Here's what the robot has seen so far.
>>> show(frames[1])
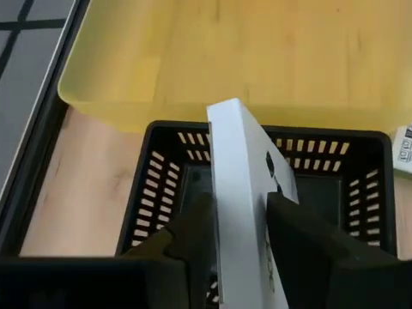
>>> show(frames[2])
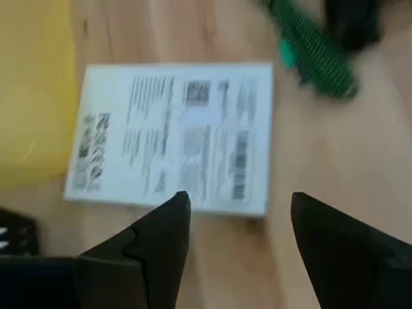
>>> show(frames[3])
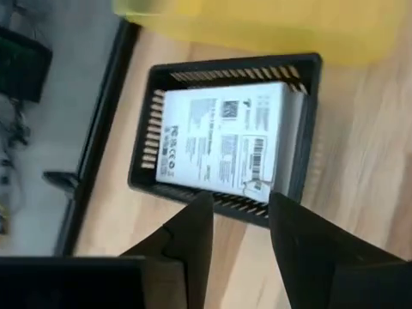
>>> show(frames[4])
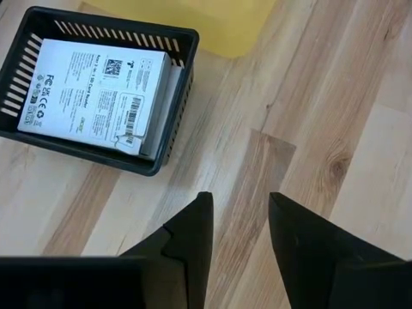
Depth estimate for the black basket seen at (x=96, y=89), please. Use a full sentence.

The black basket seen at (x=96, y=89) is at a depth of 22.9 centimeters.

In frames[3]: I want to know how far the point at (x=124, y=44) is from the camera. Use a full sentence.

The point at (x=124, y=44) has a depth from the camera of 36.0 centimeters.

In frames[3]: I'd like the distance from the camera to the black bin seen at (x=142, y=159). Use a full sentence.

From the lens, the black bin seen at (x=142, y=159) is about 25.7 centimeters away.

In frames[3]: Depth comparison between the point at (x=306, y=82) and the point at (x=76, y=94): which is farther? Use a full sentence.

Measured from the camera, the farther of the point at (x=306, y=82) and the point at (x=76, y=94) is the point at (x=76, y=94).

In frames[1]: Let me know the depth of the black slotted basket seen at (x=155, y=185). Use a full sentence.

The black slotted basket seen at (x=155, y=185) lies at roughly 20.6 centimeters from the camera.

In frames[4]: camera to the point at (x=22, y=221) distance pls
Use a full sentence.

From where the picture was taken, the point at (x=22, y=221) is about 25.7 centimeters away.

